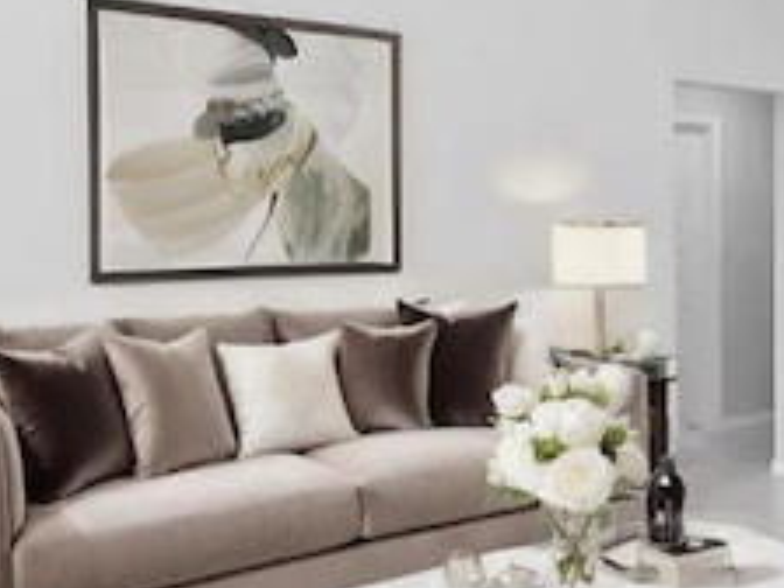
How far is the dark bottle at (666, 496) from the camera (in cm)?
232.4
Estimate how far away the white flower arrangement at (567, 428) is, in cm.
208.0
